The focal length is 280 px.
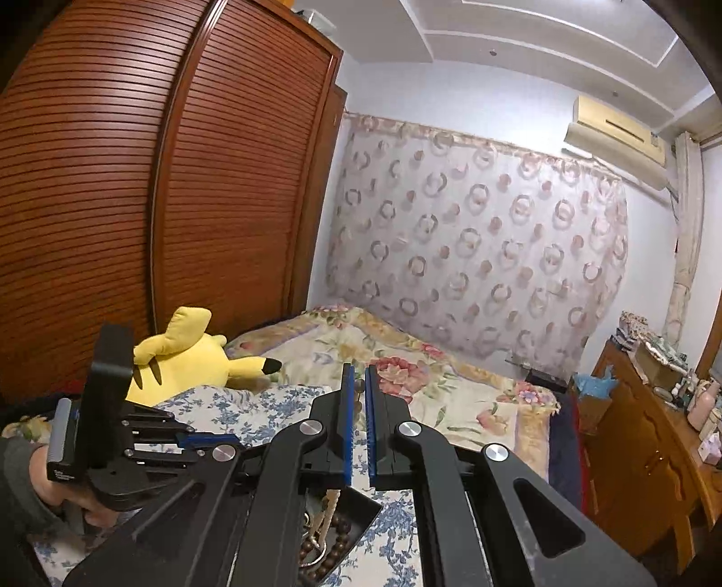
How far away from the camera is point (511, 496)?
4.7cm

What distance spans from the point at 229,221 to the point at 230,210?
4.3cm

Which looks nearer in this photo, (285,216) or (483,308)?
(285,216)

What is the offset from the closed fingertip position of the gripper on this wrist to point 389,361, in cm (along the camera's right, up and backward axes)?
(13.1, -21.7, -108.5)

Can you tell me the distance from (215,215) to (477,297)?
1.720m

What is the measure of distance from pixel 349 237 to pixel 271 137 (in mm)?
1335

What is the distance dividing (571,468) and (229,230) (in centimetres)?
155.5

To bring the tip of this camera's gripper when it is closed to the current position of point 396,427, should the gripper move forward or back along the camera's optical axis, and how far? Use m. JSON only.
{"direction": "back", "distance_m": 0.052}

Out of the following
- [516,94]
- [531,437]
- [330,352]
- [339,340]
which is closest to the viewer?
[531,437]

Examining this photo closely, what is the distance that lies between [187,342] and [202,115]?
700 millimetres

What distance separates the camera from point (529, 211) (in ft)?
5.147

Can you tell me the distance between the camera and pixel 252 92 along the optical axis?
0.738 meters

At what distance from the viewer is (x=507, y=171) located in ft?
5.164

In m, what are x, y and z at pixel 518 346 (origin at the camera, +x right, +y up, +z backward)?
(1.171, -0.308, -1.799)

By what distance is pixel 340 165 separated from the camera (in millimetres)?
2116

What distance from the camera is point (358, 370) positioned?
42.71 inches

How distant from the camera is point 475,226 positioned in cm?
177.7

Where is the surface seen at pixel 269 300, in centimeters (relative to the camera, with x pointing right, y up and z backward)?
(-43.2, 2.3, -128.4)

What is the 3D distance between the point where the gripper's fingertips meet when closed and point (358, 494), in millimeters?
234

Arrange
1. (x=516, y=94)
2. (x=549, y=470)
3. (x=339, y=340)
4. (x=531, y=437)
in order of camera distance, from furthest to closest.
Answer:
(x=516, y=94) → (x=339, y=340) → (x=531, y=437) → (x=549, y=470)

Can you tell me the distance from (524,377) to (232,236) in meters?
2.112

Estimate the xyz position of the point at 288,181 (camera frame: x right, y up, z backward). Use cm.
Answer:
(-31.5, 54.6, -112.4)

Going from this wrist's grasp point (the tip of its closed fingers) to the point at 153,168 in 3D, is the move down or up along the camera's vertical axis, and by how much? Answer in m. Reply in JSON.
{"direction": "up", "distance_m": 0.450}

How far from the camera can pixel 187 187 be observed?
710 millimetres

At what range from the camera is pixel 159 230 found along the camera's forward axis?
2.204 feet

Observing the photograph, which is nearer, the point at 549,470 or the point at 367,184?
the point at 549,470

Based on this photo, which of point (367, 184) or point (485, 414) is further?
point (367, 184)
